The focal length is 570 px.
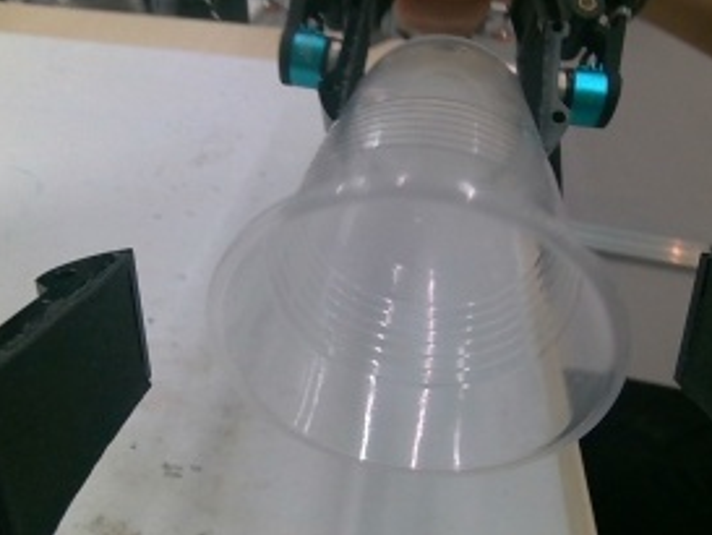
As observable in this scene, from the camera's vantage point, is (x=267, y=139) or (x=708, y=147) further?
(x=708, y=147)

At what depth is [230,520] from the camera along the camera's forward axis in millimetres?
221

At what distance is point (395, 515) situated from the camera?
0.227 metres

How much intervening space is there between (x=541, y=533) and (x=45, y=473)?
0.209 metres

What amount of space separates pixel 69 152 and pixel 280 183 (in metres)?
0.148

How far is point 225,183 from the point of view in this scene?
1.231ft

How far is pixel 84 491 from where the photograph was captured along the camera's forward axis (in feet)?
0.737

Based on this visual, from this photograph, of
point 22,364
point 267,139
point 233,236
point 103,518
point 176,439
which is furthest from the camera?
point 267,139

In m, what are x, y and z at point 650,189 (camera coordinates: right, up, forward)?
(0.802, 0.213, 1.527)

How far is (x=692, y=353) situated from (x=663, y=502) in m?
0.351

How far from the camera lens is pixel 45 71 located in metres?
0.466

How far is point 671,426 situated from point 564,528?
243mm

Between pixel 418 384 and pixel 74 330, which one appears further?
pixel 418 384

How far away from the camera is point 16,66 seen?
47.0 centimetres

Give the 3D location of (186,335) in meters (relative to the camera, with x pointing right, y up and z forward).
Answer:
(-0.085, -0.034, 0.284)

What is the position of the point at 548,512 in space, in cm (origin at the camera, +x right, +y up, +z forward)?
(8.0, -10.1, 23.2)

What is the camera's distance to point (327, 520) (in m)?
0.223

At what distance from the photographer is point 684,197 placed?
1514 millimetres

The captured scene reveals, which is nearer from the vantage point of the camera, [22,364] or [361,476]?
[22,364]

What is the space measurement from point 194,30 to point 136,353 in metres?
0.561

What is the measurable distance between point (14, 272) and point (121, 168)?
0.105 meters

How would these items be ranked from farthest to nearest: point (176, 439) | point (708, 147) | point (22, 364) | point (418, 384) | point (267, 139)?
point (708, 147) > point (267, 139) > point (176, 439) > point (418, 384) > point (22, 364)

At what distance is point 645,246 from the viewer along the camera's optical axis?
55.93 inches
